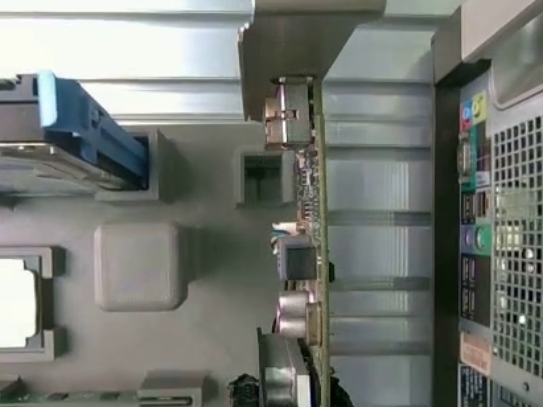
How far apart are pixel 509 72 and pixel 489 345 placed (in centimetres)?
13.7

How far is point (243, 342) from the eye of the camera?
0.30 m

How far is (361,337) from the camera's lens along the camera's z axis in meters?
0.31

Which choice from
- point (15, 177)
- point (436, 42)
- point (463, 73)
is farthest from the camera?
point (436, 42)

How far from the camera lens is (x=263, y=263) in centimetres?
30.8

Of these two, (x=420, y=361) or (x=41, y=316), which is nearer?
(x=41, y=316)

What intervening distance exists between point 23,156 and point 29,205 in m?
0.15

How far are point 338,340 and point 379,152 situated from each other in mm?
117

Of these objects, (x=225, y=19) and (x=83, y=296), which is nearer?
(x=83, y=296)

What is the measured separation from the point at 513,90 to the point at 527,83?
0.01m

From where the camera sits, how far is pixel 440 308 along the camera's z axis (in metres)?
0.30

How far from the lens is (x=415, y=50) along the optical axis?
324 mm

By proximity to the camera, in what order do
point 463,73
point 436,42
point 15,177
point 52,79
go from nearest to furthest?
point 52,79, point 15,177, point 463,73, point 436,42

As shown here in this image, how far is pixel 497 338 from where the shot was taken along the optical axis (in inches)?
9.94

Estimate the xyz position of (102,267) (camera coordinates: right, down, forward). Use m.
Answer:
(-0.055, 0.021, 0.166)

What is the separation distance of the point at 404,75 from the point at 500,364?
17.5 cm

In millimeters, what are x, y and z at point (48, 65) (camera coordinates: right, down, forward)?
(-134, -83, 317)

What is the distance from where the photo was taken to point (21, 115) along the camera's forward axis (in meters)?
0.16

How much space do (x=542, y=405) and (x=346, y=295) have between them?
12.7 cm

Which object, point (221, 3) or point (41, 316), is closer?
point (41, 316)

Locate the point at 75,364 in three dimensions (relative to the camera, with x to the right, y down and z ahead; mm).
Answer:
(-116, 95, 299)

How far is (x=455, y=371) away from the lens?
29.7 cm

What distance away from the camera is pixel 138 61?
318 millimetres
